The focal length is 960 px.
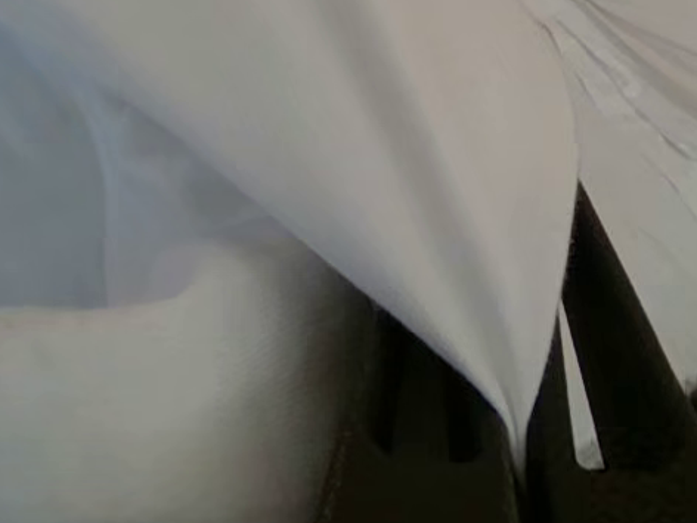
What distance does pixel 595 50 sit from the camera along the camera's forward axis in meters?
0.913

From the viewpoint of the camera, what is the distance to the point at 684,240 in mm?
837

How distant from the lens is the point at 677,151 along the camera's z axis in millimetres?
892

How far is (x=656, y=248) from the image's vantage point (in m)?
0.836

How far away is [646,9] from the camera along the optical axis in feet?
2.988
